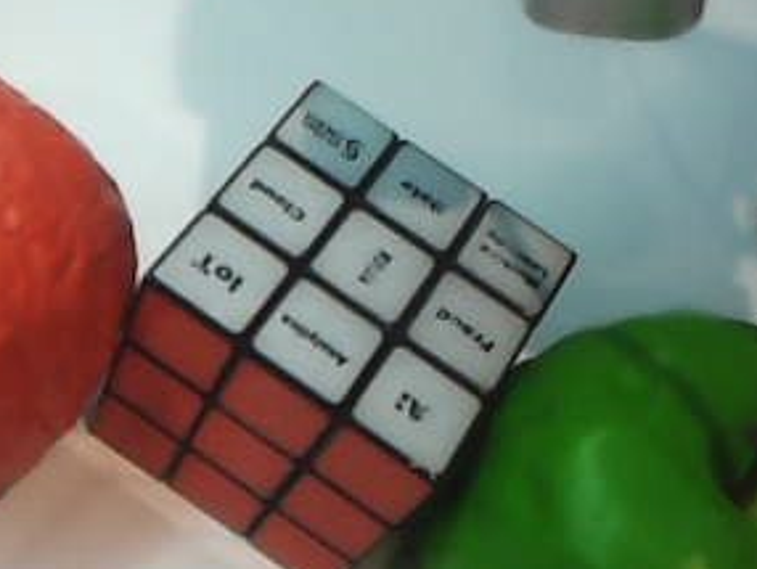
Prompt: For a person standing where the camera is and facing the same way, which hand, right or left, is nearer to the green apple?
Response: right

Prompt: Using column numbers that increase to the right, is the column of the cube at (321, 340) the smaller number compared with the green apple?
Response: yes

